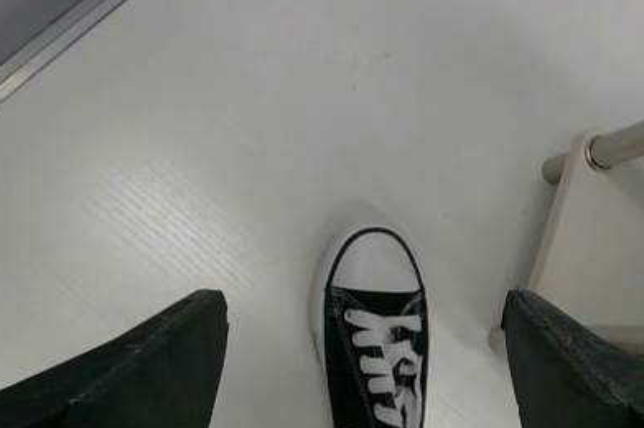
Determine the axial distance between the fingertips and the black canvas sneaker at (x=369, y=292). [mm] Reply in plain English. Only counting the approach direction, the black canvas sneaker at (x=369, y=292) is forward of the fingertip plane by 181 mm.
